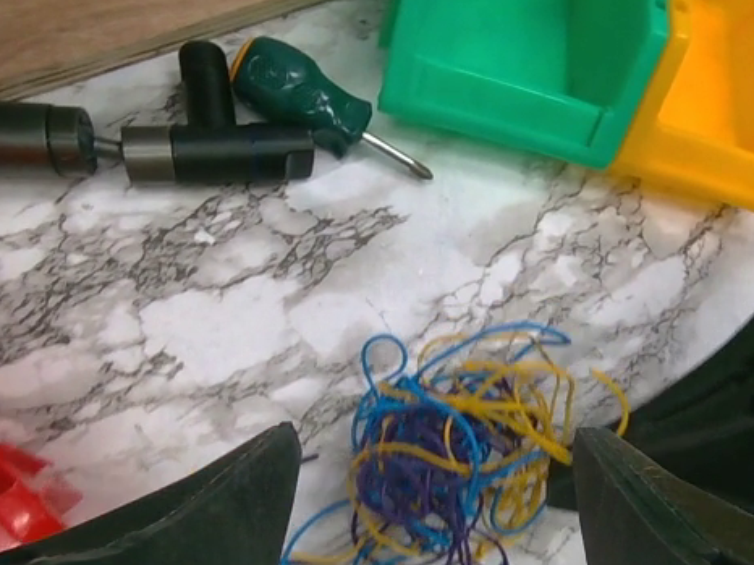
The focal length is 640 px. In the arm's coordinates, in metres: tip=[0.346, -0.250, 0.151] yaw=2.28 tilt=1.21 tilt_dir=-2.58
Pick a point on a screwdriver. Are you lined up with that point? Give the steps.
Screwdriver: pixel (277, 81)
Going straight down, the gripper lands at: (362, 489)
Offset right in the image ≈ -0.045 m
Offset up in the image ≈ 0.169 m
Image right, in the arm's axes = (cos(yaw), sin(yaw)) = (cos(2.28), sin(2.28)) = (-0.651, 0.759)
Image up, in the arm's axes = (-sin(yaw), cos(yaw)) = (-0.759, -0.651)
Move = offset right × image right + offset up × image up = -0.045 × (-0.651, 0.759) + 0.169 × (-0.759, -0.651) = (-0.099, -0.144) m
Goal = tip + move = (0.346, -0.250) + (-0.099, -0.144) = (0.247, -0.394) m
Distance to move = √((-0.099)² + (-0.144)²) = 0.175 m
Lined up (within 0.02 m)? 0.175 ≥ 0.02, so no
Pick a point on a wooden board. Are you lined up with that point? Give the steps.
Wooden board: pixel (29, 33)
Going straight down, the gripper lands at: (362, 489)
Offset right in the image ≈ -0.141 m
Offset up in the image ≈ 0.179 m
Image right, in the arm's axes = (cos(yaw), sin(yaw)) = (cos(2.28), sin(2.28)) = (-0.651, 0.759)
Image up, in the arm's axes = (-sin(yaw), cos(yaw)) = (-0.759, -0.651)
Move = offset right × image right + offset up × image up = -0.141 × (-0.651, 0.759) + 0.179 × (-0.759, -0.651) = (-0.044, -0.224) m
Goal = tip + move = (0.346, -0.250) + (-0.044, -0.224) = (0.302, -0.474) m
Distance to move = √((-0.044)² + (-0.224)²) = 0.228 m
Lined up (within 0.02 m)? 0.228 ≥ 0.02, so no
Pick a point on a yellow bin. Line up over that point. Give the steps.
Yellow bin: pixel (748, 107)
Going straight down, the gripper lands at: (362, 489)
Offset right in the image ≈ 0.231 m
Offset up in the image ≈ 0.241 m
Image right, in the arm's axes = (cos(yaw), sin(yaw)) = (cos(2.28), sin(2.28)) = (-0.651, 0.759)
Image up, in the arm's axes = (-sin(yaw), cos(yaw)) = (-0.759, -0.651)
Move = offset right × image right + offset up × image up = 0.231 × (-0.651, 0.759) + 0.241 × (-0.759, -0.651) = (-0.333, 0.018) m
Goal = tip + move = (0.346, -0.250) + (-0.333, 0.018) = (0.013, -0.232) m
Distance to move = √((-0.333)² + 0.018²) = 0.333 m
Lined up before moving (within 0.02 m)? 0.333 ≥ 0.02, so no
